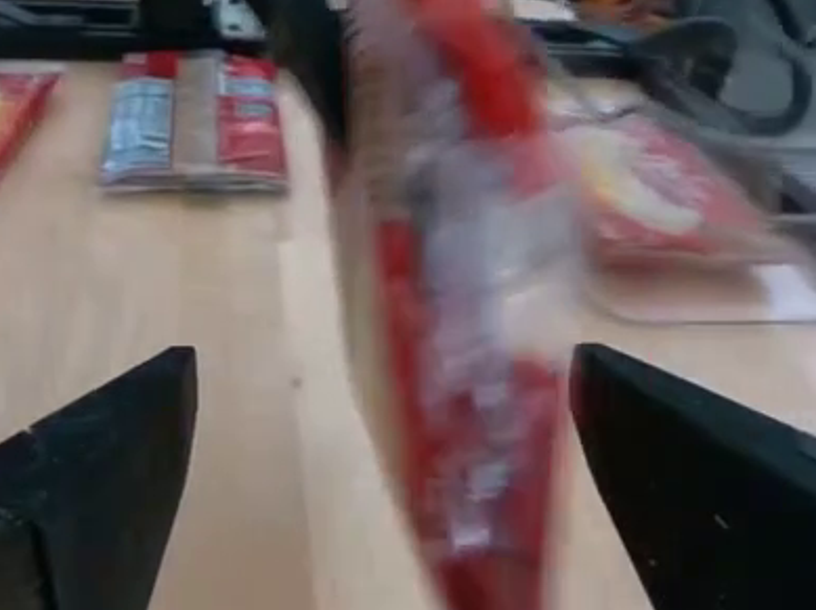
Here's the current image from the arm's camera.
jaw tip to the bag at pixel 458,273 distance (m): 0.02
